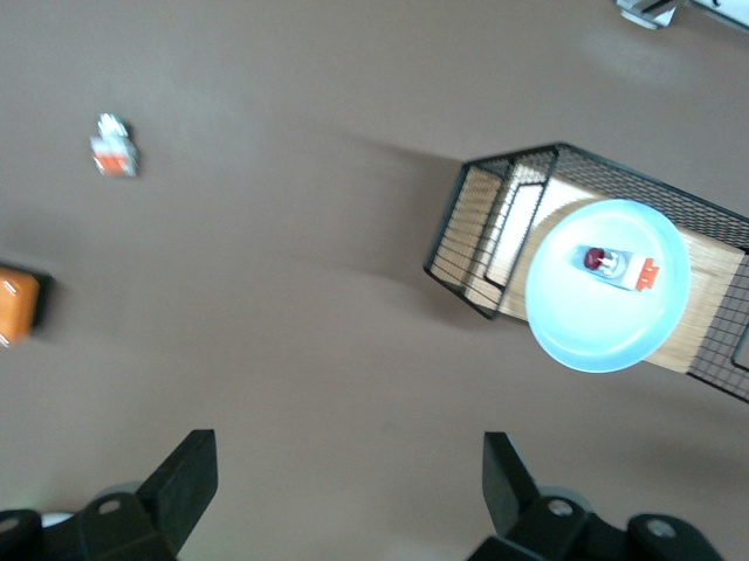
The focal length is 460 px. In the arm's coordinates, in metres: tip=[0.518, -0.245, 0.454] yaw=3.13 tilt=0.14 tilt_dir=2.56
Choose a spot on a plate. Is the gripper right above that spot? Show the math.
Plate: pixel (599, 327)
Going straight down, the gripper lands at: (330, 277)
Gap right in the image ≈ 0.294 m
Gap up in the image ≈ -0.044 m
Image right, in the arm's axes = (cos(yaw), sin(yaw)) = (cos(3.13), sin(3.13)) = (-1.000, 0.012)
Image up, in the arm's axes = (-sin(yaw), cos(yaw)) = (-0.012, -1.000)
Move = gap right · image right + gap up · image up = 0.294 · (-1.000, 0.012) + (-0.044) · (-0.012, -1.000) = (-0.293, 0.048) m
Goal = tip + move = (0.518, -0.245) + (-0.293, 0.048) = (0.225, -0.197) m
Distance to move = √((-0.293)² + 0.048²) = 0.297 m
Lined up (within 0.02 m)? 0.297 ≥ 0.02, so no
